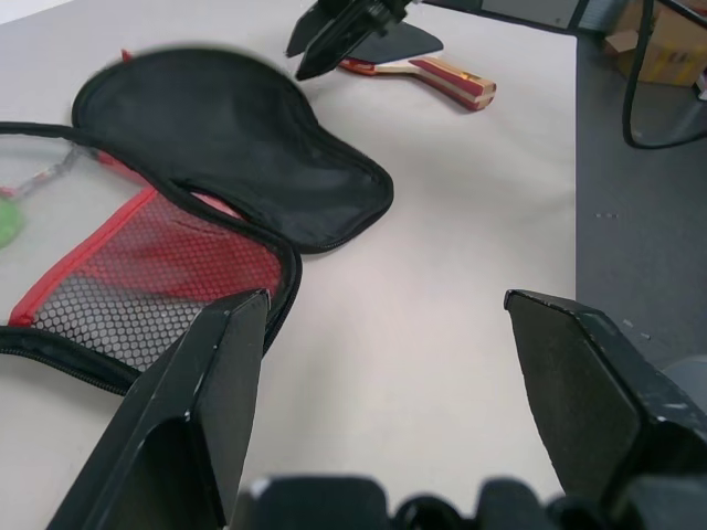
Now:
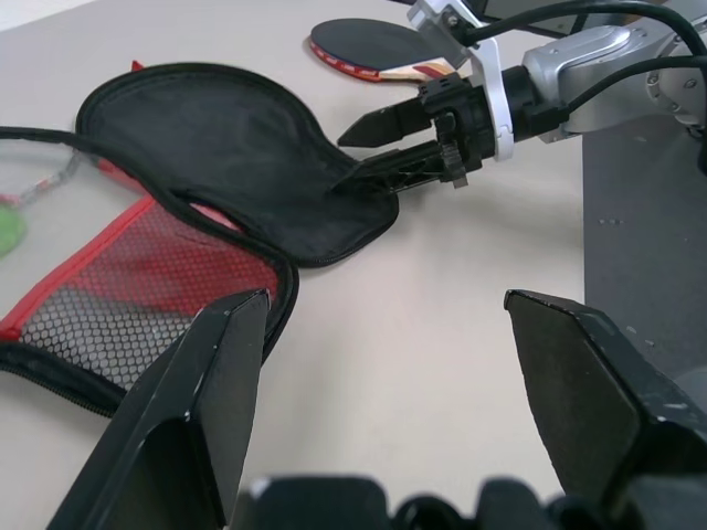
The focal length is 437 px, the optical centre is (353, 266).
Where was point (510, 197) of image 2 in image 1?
[505, 187]
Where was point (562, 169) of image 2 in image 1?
[556, 160]
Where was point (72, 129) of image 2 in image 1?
[68, 123]
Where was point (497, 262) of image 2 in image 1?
[492, 250]
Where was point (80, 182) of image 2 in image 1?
[79, 174]
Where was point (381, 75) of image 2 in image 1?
[377, 69]
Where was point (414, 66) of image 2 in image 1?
[410, 60]
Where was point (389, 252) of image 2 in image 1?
[386, 241]
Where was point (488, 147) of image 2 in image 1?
moved
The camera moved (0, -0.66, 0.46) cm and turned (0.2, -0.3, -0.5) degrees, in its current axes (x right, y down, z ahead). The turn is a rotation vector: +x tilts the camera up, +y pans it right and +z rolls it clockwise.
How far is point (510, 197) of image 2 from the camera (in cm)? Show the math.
Same point in image 1: (505, 187)
Lens distortion: small
With the camera's turn undone = (505, 187) rotated by (-0.2, 0.3, 0.5) degrees = (508, 190)
Disparity in y = 190 − 197 = -7 px, too small to triangulate
Depth by eye ≈ 36.1 cm
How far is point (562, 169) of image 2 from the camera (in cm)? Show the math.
Same point in image 1: (556, 160)
Lens distortion: small
With the camera's turn undone = (556, 160) rotated by (-0.2, 0.3, 0.5) degrees = (560, 163)
Disparity in y = 163 − 169 = -6 px, too small to triangulate
Depth by eye ≈ 40.1 cm
